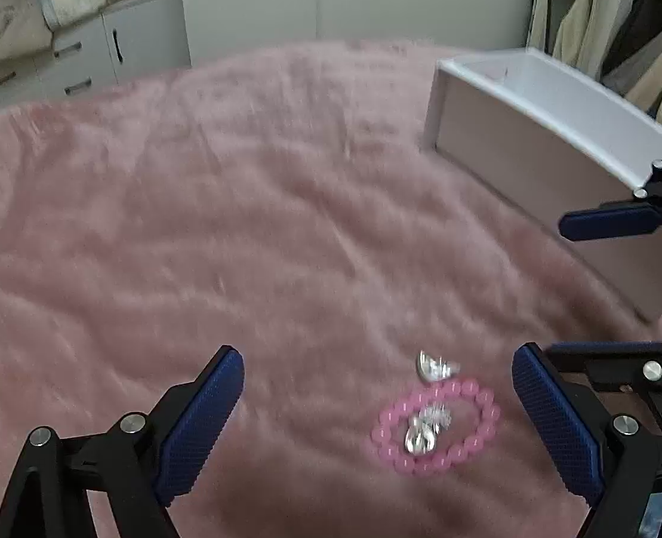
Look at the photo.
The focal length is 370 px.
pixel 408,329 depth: 24.5 cm.
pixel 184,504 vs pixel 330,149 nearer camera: Pixel 184,504.
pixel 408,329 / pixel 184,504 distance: 18.7 cm.
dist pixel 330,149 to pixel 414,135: 9.1 cm.
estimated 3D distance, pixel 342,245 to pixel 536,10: 134.2 cm.
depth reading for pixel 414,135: 35.4 cm.
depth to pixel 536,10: 93.3 cm.
